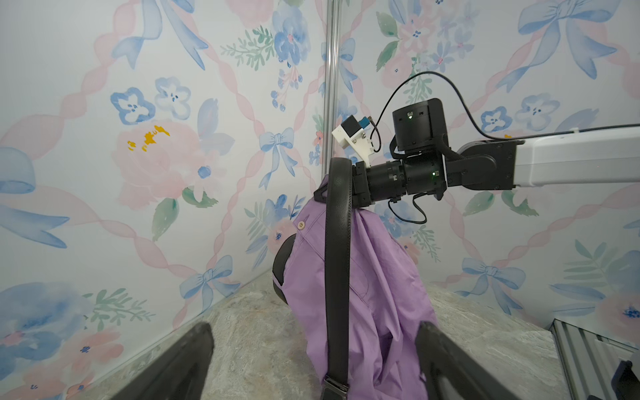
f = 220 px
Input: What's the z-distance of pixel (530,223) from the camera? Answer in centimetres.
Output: It's about 56.8 centimetres away.
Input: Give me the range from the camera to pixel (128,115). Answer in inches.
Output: Close to 15.6 inches.
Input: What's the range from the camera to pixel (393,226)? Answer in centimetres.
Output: Maybe 80.8 centimetres.
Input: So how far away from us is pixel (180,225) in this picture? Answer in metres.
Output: I'd estimate 0.505 metres.
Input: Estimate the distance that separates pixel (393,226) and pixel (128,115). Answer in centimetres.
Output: Straight line: 77.2 centimetres.
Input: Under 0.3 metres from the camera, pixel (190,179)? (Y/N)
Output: N
